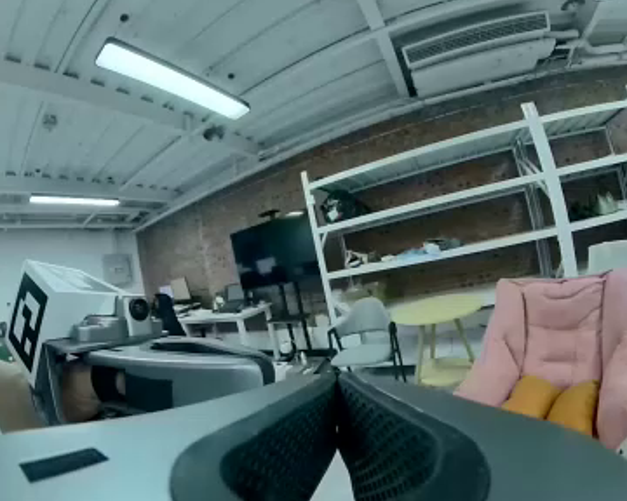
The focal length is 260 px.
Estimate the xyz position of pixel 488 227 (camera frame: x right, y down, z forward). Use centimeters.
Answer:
(165.1, -22.5, 215.6)

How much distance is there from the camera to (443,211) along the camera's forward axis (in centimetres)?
235.6

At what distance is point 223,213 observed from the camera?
12.410 ft

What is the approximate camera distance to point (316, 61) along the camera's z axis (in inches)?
75.41

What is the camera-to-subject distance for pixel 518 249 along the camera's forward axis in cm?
203.4

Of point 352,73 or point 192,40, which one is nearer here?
point 192,40

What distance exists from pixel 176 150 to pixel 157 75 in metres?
1.860

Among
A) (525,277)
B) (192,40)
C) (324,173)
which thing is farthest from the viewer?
(324,173)

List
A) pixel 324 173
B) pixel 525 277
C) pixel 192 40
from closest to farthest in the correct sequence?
1. pixel 192 40
2. pixel 525 277
3. pixel 324 173

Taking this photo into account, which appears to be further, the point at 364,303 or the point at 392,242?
the point at 392,242

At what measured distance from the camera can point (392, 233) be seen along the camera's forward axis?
260.7 centimetres

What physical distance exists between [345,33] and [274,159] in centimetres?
172.5

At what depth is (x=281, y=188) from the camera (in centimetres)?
326.0

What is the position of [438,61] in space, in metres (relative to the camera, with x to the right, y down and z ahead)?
(1.020, -1.616, 1.780)

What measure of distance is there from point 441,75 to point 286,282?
8.364 ft

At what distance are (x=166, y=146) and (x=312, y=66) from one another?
6.567 ft

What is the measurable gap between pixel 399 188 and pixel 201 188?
299.0cm

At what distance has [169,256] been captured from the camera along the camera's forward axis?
454.0 centimetres

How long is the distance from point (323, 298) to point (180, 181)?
9.990 feet

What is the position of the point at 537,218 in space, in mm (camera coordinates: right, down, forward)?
(2019, -296, 1878)

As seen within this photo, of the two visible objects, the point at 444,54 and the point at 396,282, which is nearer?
the point at 444,54

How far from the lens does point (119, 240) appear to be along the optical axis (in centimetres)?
484.8

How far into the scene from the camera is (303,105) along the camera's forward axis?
2.684 metres
